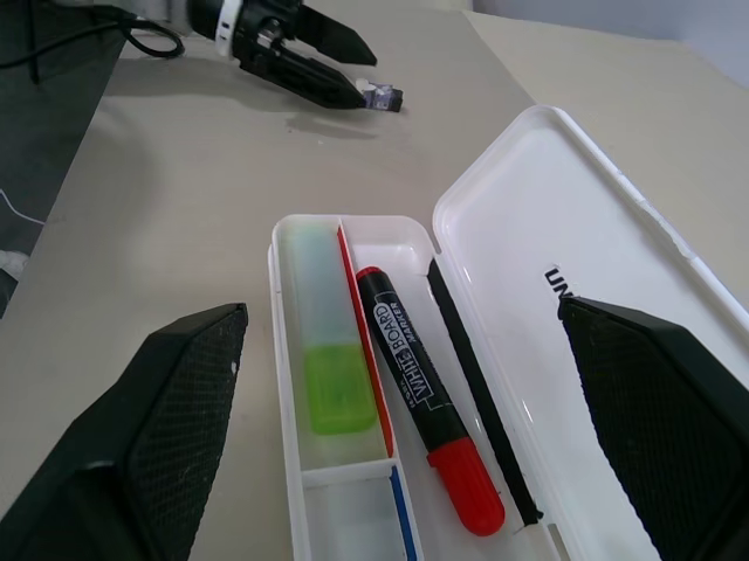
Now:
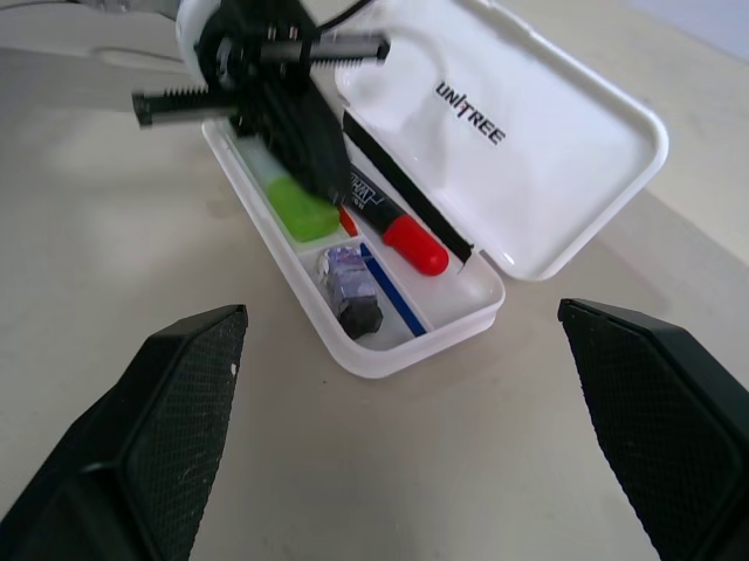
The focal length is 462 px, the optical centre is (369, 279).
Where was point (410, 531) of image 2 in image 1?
out of view
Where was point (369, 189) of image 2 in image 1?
[427, 387]
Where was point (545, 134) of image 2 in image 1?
hidden
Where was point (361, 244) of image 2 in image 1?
[393, 472]
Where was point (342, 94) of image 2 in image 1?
[436, 236]
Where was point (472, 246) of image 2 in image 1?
[540, 514]
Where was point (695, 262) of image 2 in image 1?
out of view
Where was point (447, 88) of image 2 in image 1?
[560, 278]
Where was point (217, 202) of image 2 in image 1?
[252, 351]
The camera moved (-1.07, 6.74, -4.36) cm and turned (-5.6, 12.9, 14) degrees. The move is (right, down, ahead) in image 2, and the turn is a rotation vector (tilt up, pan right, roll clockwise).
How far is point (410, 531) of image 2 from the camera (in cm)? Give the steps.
In image 1: out of view, so can't triangulate
Depth by eye ≈ 15.0 cm
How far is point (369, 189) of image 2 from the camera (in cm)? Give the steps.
In image 1: (427, 387)
Lens distortion: small
With the camera's turn undone = (427, 387) rotated by (5.6, -12.9, -14) degrees = (342, 336)
Shift in y = 336 − 189 = 147 px
Pixels from centre = 336 − 279 = 57 px
Depth = (focal length × move down − pixels from centre × move ahead) / shift = (462 × 6.74 − 57 × (-4.36)) / 147 = (3113.88 − (-248.52)) / 147 = 3362.4 / 147 = 22.9 cm
